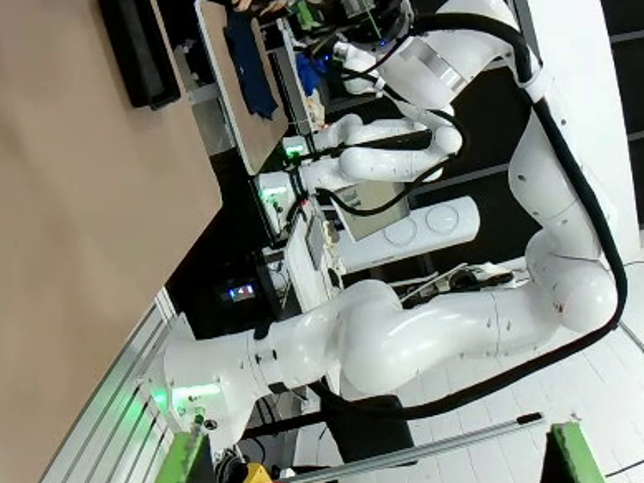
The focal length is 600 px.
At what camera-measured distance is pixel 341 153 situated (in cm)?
205.4

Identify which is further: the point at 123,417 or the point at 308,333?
the point at 308,333

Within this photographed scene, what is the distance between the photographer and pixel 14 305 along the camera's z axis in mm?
408

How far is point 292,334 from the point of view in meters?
0.92

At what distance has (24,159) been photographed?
0.47 meters

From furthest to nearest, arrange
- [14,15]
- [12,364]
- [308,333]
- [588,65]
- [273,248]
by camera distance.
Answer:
[588,65]
[273,248]
[308,333]
[14,15]
[12,364]

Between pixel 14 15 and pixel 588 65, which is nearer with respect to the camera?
pixel 14 15

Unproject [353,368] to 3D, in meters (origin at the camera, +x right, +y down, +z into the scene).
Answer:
(0.043, 0.180, 0.840)

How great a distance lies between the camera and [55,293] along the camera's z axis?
471mm

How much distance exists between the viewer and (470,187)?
5.05 meters

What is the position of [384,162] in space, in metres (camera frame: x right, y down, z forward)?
(0.211, -0.268, 2.019)

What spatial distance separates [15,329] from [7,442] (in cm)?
8.7

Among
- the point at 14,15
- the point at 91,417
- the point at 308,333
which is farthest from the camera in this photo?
the point at 308,333

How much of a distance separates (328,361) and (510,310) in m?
0.29

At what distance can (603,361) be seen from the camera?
3.71m

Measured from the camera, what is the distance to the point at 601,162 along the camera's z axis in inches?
180.23

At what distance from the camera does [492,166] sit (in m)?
4.97

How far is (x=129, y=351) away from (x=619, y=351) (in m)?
3.74

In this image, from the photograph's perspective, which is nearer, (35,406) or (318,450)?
(35,406)

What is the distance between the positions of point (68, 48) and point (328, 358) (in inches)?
22.67

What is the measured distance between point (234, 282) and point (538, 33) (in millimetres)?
3221

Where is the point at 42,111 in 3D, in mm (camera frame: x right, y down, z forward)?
(-267, -124, 519)

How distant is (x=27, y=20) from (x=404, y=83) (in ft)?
1.53
